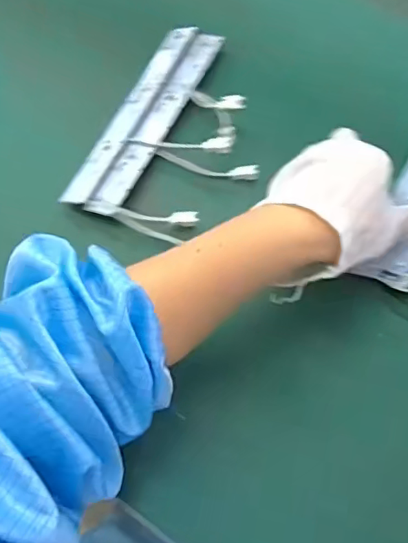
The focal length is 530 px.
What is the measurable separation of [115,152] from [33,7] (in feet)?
0.833

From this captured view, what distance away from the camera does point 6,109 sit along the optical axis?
57.8cm

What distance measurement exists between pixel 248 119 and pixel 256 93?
0.033m

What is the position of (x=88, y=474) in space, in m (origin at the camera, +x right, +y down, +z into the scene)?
(-0.057, 0.103, 0.261)

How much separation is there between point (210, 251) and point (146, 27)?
0.440 meters

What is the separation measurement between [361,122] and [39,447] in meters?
0.545

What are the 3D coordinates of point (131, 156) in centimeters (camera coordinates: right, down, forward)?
(-5.3, -8.6, 42.2)

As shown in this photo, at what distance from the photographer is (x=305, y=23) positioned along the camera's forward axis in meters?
0.653

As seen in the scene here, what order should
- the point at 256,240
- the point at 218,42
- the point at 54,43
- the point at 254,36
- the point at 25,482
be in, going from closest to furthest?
1. the point at 25,482
2. the point at 256,240
3. the point at 218,42
4. the point at 54,43
5. the point at 254,36

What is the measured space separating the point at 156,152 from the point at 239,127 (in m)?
0.294

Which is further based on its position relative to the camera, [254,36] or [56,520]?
[254,36]

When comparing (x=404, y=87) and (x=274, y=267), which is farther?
(x=404, y=87)

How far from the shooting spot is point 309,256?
0.975ft

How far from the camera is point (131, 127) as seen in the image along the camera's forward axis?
43.5cm

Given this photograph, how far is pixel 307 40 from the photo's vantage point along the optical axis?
656 mm

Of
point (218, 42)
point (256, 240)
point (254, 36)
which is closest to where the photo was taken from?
point (256, 240)

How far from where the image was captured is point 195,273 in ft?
0.956

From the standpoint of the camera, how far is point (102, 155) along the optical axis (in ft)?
1.393

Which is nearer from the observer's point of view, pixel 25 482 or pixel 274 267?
pixel 25 482

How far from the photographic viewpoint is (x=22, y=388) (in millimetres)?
248

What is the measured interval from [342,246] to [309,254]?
0.018 m

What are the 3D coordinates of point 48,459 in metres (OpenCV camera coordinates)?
(-0.075, 0.093, 0.257)

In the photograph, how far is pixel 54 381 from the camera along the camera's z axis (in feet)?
0.825
